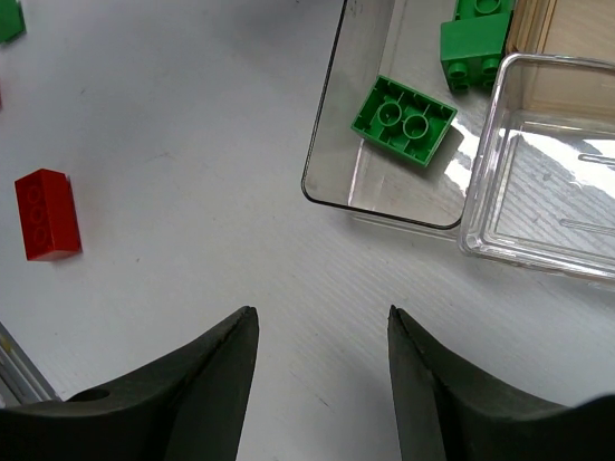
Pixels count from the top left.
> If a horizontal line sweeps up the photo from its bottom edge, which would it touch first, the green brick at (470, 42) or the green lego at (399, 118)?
The green lego.
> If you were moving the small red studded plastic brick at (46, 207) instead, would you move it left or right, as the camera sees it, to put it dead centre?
Right.
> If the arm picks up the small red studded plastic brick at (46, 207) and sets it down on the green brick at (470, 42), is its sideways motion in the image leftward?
No.
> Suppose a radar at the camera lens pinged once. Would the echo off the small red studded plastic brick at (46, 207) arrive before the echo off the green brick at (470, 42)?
No.
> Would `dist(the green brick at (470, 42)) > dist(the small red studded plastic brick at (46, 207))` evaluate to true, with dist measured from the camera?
No.
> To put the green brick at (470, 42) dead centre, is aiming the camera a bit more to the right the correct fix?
Yes.
